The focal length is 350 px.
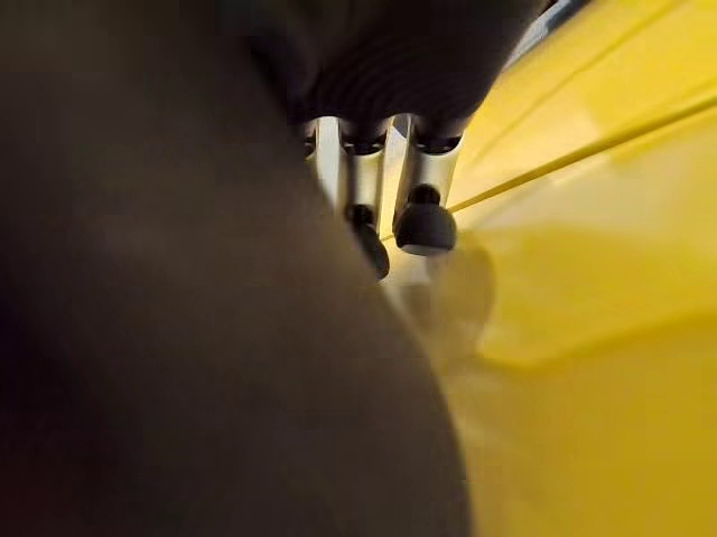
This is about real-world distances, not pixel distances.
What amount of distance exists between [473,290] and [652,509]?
76mm

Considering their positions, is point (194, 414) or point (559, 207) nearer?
point (194, 414)

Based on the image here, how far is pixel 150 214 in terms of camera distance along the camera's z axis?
0.048 m

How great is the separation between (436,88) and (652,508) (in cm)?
9.8

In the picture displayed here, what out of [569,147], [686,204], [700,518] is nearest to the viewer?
[700,518]

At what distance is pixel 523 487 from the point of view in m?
0.093

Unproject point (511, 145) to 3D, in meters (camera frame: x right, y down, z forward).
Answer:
(0.071, -0.059, 0.149)

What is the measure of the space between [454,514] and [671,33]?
0.529ft

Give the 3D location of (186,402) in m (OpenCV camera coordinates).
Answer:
(-0.021, 0.016, 0.049)

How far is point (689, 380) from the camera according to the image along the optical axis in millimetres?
78

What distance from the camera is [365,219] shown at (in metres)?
0.128

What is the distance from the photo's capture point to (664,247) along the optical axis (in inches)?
3.60

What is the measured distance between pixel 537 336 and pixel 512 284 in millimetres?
20

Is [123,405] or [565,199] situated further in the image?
[565,199]

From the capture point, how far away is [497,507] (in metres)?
0.096

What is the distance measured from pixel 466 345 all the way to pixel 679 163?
0.259 ft

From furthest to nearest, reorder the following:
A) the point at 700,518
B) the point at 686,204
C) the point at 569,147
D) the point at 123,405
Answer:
the point at 569,147
the point at 686,204
the point at 700,518
the point at 123,405

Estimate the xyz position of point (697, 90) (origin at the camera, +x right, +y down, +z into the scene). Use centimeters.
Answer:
(10.4, -5.7, 10.0)

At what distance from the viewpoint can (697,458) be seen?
0.071 metres

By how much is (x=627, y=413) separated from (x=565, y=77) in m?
0.126

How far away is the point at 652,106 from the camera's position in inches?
4.22

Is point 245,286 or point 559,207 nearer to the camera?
point 245,286

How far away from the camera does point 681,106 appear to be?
0.330ft
